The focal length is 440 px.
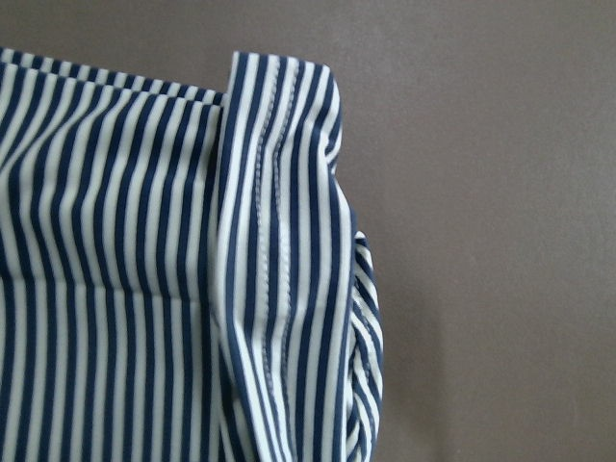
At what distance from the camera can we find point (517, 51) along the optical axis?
0.187 metres

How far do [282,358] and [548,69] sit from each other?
163 millimetres

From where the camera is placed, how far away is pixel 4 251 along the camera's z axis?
13.4 cm

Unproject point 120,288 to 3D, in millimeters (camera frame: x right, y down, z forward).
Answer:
(-58, 18, 138)

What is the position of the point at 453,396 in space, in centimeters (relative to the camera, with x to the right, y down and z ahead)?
(5.5, 6.3, 16.9)

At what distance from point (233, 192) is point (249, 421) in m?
0.065

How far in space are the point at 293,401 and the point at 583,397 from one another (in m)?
0.125

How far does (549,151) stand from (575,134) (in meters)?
0.015

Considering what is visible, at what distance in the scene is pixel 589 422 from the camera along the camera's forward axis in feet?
0.587

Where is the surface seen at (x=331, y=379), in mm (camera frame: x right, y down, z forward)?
(7, 46, 136)

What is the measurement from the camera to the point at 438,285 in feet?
0.562

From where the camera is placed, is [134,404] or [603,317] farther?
[603,317]

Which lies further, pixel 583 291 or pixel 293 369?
pixel 583 291

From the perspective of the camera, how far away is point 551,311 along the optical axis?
18.0 centimetres

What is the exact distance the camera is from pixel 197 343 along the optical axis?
140 mm

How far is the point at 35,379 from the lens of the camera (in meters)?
0.135

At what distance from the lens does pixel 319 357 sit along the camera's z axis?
0.445 feet

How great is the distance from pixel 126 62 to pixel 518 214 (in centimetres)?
16.0

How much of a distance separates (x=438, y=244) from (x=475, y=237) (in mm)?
16

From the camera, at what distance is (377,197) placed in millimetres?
170

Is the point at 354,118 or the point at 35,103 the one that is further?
the point at 354,118
